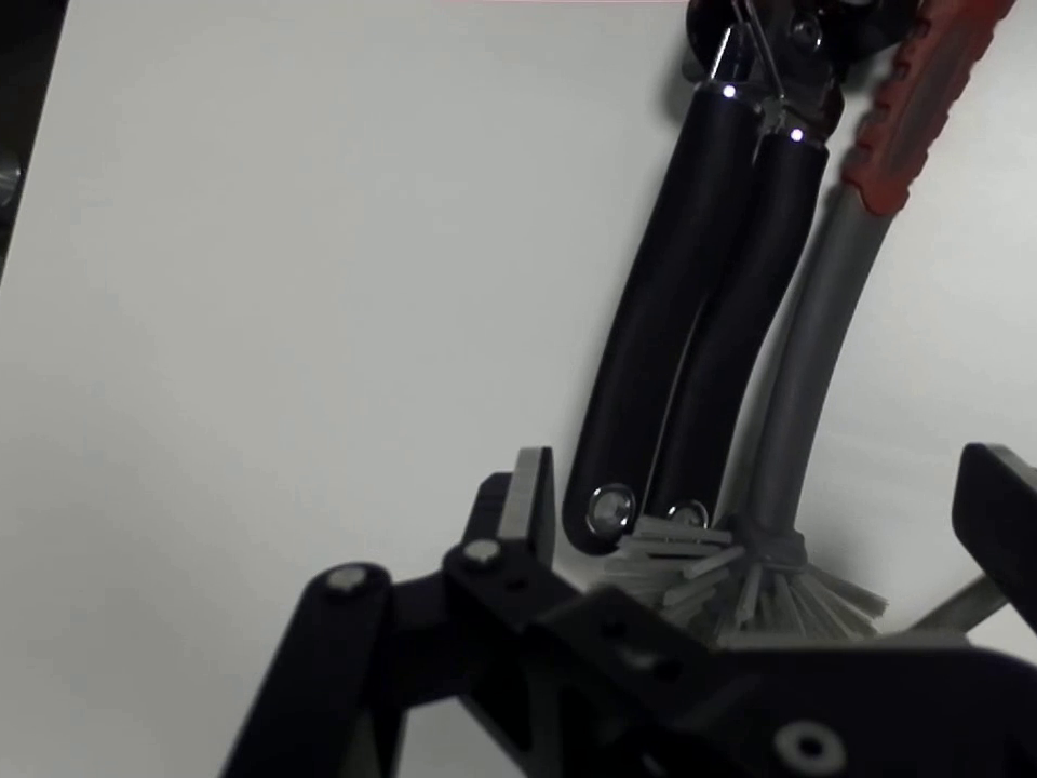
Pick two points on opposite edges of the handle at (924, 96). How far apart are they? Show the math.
Real size ≈ 2.0 cm
Edges: (889, 77), (949, 110)
Size in the image = sqrt((949 - 889)^2 + (110 - 77)^2) = 68 px
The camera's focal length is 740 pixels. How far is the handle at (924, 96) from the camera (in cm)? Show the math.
Distance from the camera = focal length * real size / size in the image = 740 * 2.0 / 68 = 21.8 cm
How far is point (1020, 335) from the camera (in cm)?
21.4
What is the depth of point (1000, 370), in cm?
21.4
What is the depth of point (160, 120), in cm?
28.2
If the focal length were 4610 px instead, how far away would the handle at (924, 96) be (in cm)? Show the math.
Distance from the camera = focal length * real size / size in the image = 4610 * 2.0 / 68 = 135.6 cm
